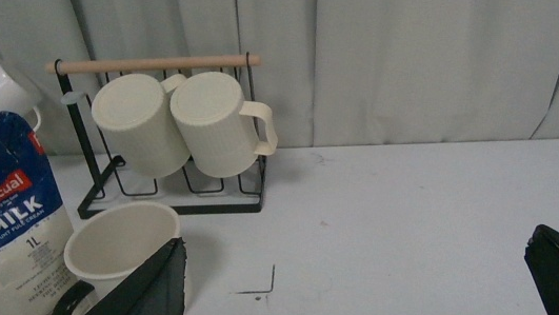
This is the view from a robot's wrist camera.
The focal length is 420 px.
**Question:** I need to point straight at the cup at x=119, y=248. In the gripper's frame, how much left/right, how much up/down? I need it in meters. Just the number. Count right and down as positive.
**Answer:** -0.186, 0.212

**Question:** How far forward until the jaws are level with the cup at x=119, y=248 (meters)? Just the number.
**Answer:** 0.218

